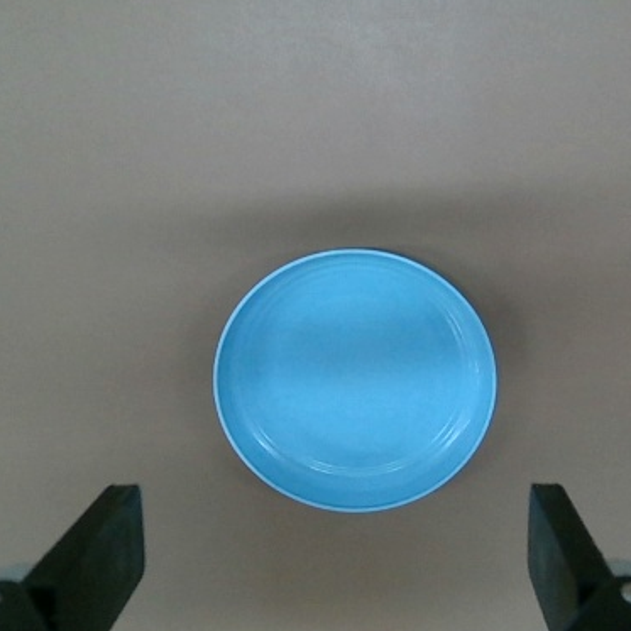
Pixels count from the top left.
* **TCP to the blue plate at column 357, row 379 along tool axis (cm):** 30.8
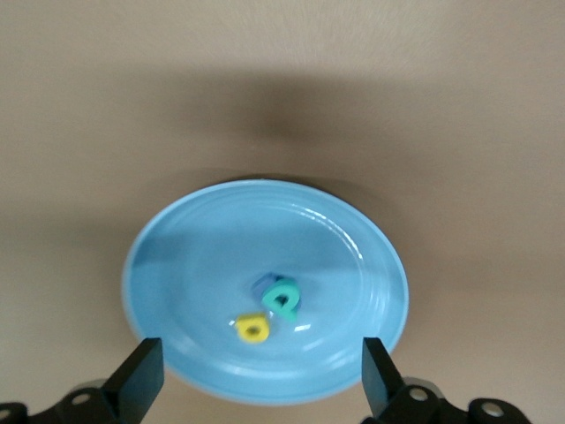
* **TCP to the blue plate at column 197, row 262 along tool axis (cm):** 8.6
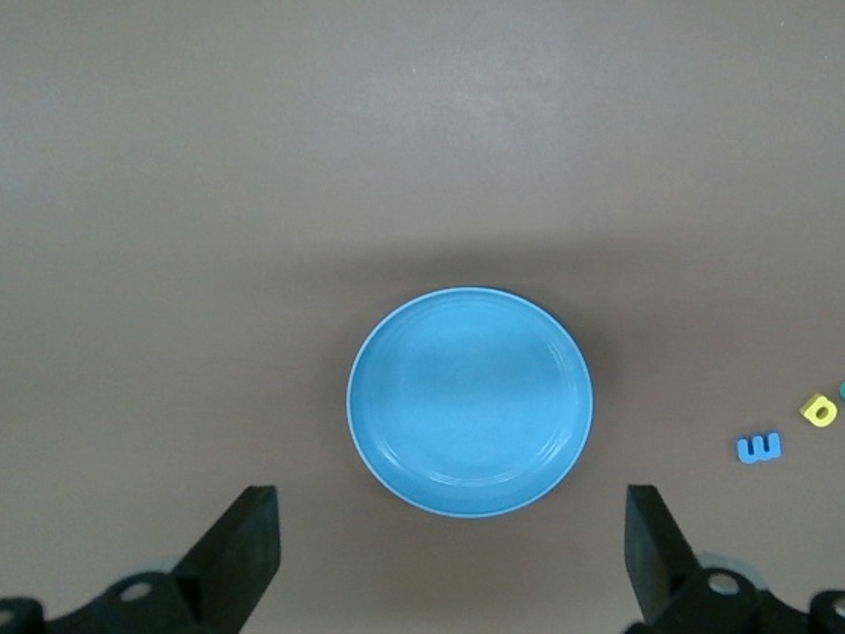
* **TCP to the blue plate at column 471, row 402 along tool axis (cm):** 32.2
